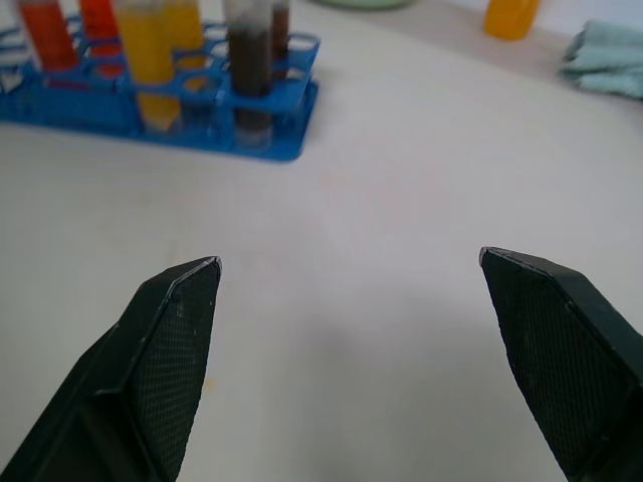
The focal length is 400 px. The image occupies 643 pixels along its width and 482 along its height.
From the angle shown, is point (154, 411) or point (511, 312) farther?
point (511, 312)

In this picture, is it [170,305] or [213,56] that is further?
[213,56]

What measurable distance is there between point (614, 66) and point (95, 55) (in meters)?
0.504

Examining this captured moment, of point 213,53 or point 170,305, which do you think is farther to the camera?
point 213,53

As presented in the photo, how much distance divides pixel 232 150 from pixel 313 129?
76 mm

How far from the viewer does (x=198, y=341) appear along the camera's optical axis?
3.26 inches

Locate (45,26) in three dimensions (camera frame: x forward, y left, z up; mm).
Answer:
(264, 181, 145)

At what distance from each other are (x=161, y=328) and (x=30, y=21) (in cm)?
29.8

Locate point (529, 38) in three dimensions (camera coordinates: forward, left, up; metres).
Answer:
(0.540, -0.297, 0.280)

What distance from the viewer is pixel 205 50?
0.312m

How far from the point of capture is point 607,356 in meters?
0.059

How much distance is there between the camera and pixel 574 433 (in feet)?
0.216

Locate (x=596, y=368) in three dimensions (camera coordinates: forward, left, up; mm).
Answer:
(61, -44, -20)

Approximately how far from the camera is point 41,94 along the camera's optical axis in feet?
0.975

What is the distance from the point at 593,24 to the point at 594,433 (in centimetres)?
54.4

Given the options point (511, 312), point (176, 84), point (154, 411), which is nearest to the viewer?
point (154, 411)

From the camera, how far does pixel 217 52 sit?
316 millimetres

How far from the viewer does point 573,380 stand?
0.066 m

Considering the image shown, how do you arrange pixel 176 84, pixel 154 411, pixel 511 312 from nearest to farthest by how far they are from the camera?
1. pixel 154 411
2. pixel 511 312
3. pixel 176 84

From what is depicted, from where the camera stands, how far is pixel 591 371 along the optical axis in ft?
0.204

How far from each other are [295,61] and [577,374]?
0.293 m

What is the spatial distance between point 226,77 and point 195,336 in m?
0.242

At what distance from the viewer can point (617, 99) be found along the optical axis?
425mm
